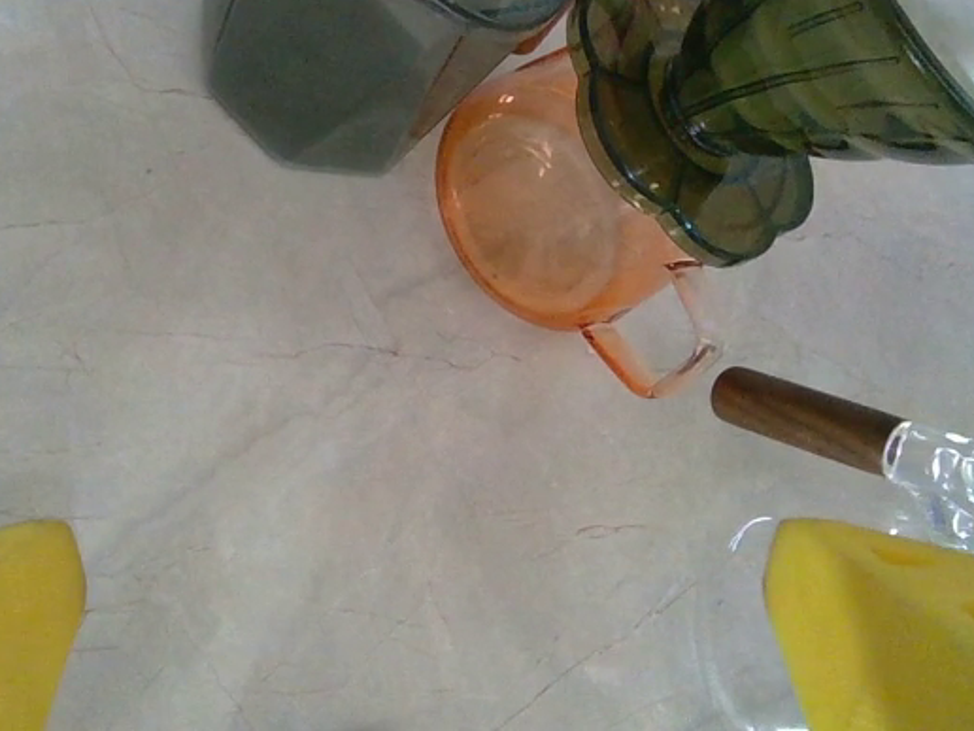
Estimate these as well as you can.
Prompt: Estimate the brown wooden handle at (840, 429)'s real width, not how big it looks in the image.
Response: 0.021 metres

